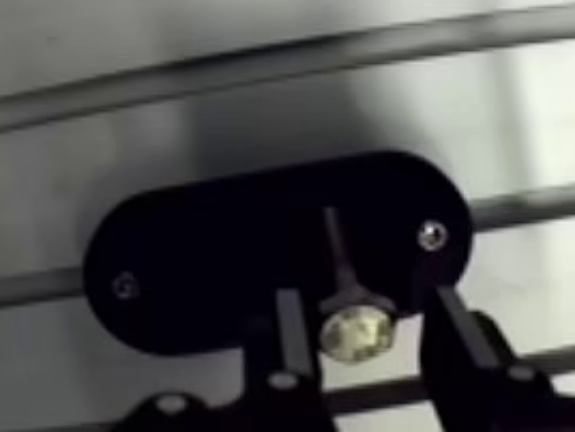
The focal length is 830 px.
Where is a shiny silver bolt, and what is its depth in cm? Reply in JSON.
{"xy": [355, 336], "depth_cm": 17.8}
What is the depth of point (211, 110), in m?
0.213
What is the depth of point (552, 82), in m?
0.207
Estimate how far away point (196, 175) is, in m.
0.218
